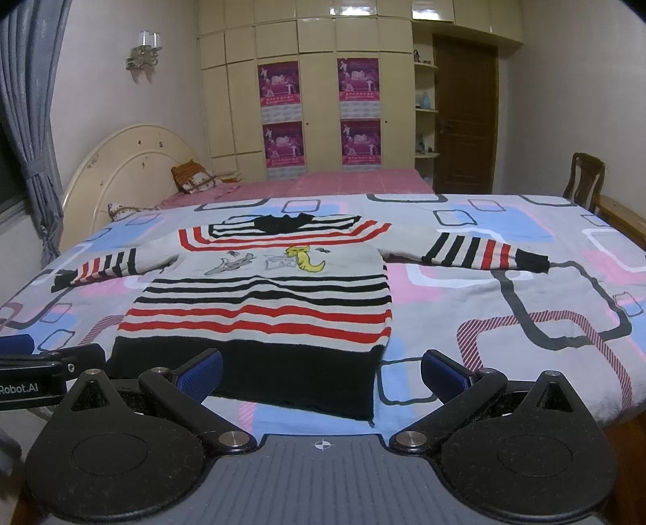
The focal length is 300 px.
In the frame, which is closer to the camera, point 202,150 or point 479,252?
point 479,252

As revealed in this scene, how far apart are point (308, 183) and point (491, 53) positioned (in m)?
2.873

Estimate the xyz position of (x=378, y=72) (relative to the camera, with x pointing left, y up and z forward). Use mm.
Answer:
(-499, 1926, 2295)

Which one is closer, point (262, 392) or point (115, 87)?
point (262, 392)

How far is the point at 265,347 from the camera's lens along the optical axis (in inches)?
14.18

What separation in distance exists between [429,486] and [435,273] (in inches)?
19.24

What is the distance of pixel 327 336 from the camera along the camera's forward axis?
371 millimetres

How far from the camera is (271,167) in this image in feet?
9.252

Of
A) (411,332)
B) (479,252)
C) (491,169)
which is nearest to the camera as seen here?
(411,332)

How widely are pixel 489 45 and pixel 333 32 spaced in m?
1.906

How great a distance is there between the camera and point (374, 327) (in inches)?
15.08

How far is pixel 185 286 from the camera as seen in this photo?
1.627 feet

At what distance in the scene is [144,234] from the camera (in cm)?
75.6

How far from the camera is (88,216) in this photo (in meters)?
1.182

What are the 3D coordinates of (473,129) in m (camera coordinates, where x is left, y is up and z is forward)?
(-1.743, 1.755, 2.897)

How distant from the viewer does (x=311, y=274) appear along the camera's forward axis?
1.678ft

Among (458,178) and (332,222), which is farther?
(458,178)

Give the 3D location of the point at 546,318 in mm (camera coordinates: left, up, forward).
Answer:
(-336, -58, 365)

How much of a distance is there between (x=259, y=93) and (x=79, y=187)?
196.2cm

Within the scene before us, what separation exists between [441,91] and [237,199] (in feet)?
8.307

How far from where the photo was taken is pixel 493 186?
3264mm

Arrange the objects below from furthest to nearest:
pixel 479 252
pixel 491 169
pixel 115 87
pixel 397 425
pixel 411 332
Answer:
1. pixel 491 169
2. pixel 115 87
3. pixel 479 252
4. pixel 411 332
5. pixel 397 425

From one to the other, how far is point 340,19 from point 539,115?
7.044 feet
